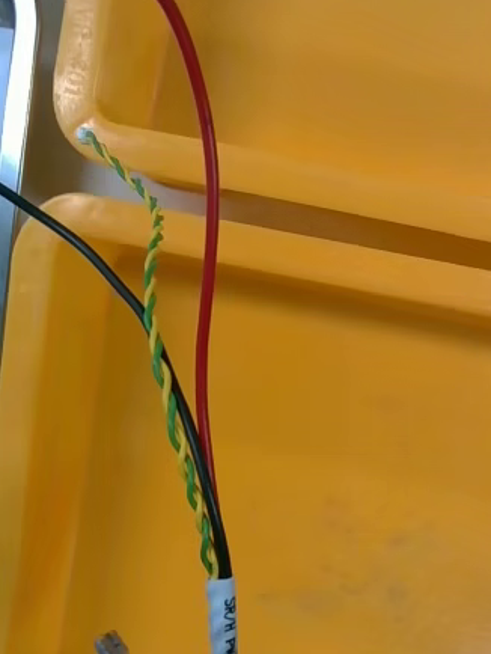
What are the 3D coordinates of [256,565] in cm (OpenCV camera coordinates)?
(0.6, 12.2, 29.3)

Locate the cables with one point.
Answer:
[157, 341]

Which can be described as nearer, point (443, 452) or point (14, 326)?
point (14, 326)

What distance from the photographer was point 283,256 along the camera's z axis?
21.7 cm

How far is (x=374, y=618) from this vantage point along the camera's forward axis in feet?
0.954

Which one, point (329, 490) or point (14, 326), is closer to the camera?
point (14, 326)

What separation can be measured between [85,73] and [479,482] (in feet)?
0.801

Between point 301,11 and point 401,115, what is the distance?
6.2 cm

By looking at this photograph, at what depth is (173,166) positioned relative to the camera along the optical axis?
0.216 metres

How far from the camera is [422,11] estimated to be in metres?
0.267

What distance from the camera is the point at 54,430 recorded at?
25.5cm

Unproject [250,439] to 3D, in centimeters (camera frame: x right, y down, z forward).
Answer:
(0.3, 5.5, 28.9)

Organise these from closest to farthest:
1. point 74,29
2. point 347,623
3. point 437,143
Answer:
point 74,29 → point 437,143 → point 347,623

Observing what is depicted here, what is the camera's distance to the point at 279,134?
276 mm

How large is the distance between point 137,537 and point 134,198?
169 mm

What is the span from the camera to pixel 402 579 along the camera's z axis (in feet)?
0.945

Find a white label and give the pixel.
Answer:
(223, 620)

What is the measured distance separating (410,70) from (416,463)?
0.579ft

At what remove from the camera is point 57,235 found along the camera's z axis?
22.0 cm
